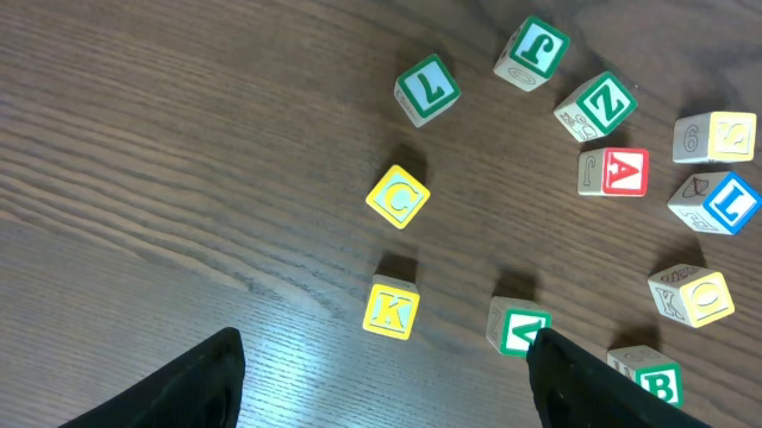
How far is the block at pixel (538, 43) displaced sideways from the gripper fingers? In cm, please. right 9.6
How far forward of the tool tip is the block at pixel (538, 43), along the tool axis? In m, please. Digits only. 0.190
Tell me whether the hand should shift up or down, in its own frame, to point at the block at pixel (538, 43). up
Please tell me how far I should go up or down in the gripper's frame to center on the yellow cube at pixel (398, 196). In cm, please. down 2.3
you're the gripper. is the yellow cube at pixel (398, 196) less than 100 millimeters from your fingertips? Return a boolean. false
